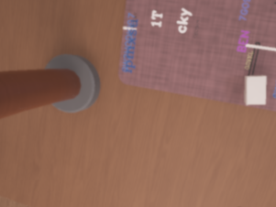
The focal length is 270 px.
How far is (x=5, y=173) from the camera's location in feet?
1.709

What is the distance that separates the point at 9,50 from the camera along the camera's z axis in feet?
1.577

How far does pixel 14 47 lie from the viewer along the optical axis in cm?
47.7

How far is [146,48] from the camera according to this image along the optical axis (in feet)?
1.330

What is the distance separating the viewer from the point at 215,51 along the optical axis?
14.75 inches

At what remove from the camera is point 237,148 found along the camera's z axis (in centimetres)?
38.4

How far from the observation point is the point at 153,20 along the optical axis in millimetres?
397

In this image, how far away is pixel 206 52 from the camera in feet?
1.243

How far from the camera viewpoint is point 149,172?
432 mm
